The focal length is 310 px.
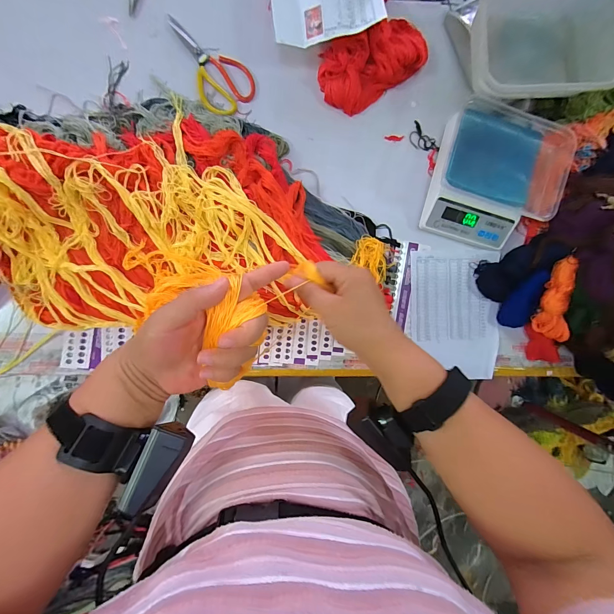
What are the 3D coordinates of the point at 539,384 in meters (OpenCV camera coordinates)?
(1.062, 0.353, 1.419)

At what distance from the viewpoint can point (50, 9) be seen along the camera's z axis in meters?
0.629

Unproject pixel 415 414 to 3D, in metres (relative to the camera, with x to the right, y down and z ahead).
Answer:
(0.097, 0.096, 0.278)

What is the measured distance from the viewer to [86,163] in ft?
1.699

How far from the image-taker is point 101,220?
0.551 meters

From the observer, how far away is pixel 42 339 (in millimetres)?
605

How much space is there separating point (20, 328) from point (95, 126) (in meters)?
0.408

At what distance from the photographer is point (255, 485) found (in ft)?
0.930

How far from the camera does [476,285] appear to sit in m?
0.722

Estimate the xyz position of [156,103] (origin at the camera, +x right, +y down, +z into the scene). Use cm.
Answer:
(-29.4, -39.8, 60.8)

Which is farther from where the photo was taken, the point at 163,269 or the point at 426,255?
the point at 426,255

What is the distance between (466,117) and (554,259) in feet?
1.157

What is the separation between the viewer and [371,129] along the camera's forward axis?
0.666 metres

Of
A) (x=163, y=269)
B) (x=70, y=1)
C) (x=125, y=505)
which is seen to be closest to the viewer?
(x=125, y=505)

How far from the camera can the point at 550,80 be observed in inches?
25.00

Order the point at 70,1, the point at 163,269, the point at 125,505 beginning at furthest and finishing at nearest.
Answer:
the point at 70,1
the point at 163,269
the point at 125,505

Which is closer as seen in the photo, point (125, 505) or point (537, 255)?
point (125, 505)

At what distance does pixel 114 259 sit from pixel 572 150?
0.915 meters

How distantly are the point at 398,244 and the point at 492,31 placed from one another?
0.410 metres

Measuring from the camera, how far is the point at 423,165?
687 mm

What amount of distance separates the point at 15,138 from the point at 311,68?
54.7 cm

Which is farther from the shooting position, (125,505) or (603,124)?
(603,124)

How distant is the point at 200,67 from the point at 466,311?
0.764 meters
